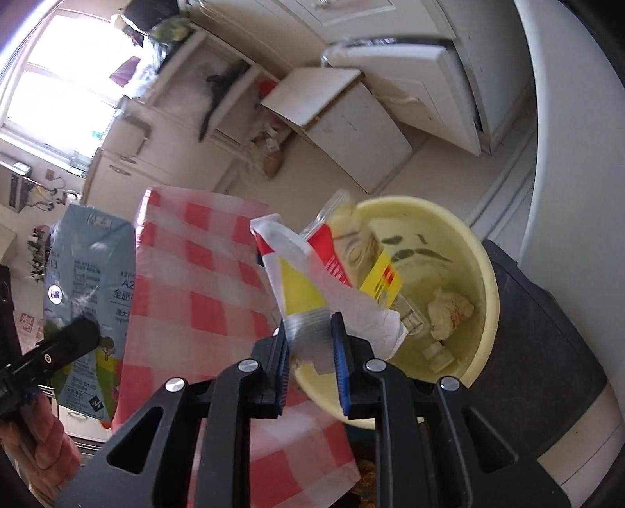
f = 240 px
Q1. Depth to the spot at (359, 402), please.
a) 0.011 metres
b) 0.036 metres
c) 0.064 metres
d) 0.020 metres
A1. c

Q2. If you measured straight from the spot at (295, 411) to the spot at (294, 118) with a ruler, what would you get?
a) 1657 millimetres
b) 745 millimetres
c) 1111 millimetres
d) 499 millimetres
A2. d

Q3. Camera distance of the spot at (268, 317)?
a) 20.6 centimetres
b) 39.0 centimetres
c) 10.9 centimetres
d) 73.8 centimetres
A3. b

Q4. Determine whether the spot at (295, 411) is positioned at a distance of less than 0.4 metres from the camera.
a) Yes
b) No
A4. a

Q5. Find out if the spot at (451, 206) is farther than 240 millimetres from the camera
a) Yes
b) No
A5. a

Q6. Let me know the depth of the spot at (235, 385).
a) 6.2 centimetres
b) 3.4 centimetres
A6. a

